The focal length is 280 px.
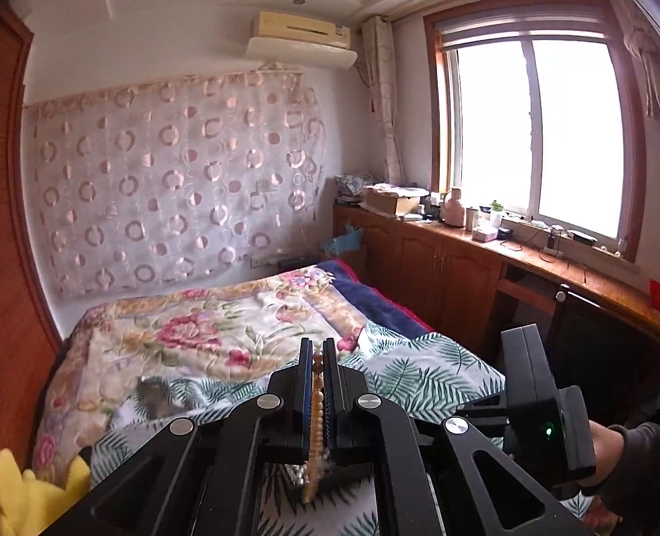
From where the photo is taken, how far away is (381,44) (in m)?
1.724

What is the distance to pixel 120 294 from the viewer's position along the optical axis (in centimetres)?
165.4

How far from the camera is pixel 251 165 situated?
6.305ft

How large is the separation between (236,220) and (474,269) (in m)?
1.649

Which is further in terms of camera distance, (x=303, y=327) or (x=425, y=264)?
(x=425, y=264)

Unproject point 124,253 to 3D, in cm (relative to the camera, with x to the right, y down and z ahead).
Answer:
(-146.3, -11.6, 160.4)

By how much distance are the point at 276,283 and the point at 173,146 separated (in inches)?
48.24

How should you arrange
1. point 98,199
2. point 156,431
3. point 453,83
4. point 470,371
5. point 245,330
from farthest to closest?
point 453,83
point 98,199
point 245,330
point 470,371
point 156,431

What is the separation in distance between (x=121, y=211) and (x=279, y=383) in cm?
205.3

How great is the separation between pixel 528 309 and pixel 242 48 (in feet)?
8.716

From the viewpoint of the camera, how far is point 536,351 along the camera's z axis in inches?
5.39

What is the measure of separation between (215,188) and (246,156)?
323 millimetres

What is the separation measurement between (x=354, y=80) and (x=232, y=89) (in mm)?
1099

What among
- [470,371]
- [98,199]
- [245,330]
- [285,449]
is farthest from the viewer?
[98,199]

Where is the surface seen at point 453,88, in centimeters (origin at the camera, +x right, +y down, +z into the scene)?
(94.0, -135.9, 164.4)

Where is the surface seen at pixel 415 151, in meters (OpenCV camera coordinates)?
(0.682, -0.918, 2.007)

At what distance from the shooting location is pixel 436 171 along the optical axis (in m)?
1.896

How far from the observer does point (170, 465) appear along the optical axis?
0.153ft

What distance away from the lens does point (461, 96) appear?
63.97 inches

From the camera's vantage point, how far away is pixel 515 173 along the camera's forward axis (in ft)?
4.798

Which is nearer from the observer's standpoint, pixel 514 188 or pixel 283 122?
pixel 514 188

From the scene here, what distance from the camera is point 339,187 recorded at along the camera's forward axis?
2309 mm

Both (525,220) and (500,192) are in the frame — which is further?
(500,192)
